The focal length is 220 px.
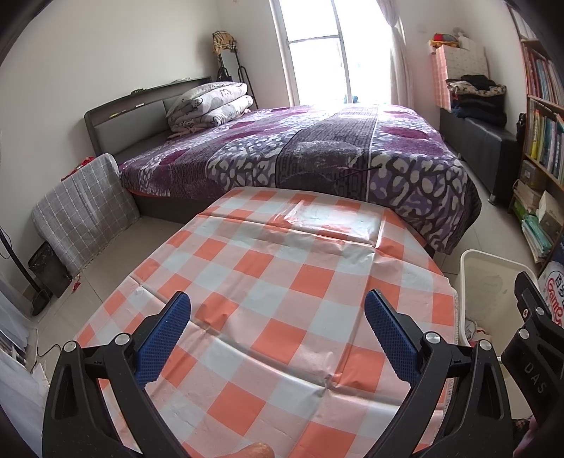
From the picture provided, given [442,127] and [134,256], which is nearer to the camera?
[134,256]

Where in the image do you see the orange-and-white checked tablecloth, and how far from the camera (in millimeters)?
[268,282], 348 millimeters

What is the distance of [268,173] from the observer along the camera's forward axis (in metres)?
0.623

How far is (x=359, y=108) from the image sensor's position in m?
1.226

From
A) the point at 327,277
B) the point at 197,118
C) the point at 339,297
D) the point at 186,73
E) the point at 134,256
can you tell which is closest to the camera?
the point at 339,297

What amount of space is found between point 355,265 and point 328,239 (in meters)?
0.078

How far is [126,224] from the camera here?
118.3 cm

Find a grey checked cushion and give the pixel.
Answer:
(85, 215)

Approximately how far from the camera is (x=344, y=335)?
250mm

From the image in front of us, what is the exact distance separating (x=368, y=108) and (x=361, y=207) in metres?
1.172

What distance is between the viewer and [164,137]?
165.0 cm

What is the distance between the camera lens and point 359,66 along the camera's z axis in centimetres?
177.1

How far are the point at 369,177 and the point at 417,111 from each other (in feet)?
6.921

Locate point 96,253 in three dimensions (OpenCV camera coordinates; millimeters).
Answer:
(-1139, 124, 1007)

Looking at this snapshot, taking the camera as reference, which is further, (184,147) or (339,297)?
(184,147)

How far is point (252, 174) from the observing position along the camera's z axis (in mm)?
651

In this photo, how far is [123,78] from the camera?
3.812ft

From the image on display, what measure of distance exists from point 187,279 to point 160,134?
1805mm

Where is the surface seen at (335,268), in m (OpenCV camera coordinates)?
(0.093, 0.057, 0.341)
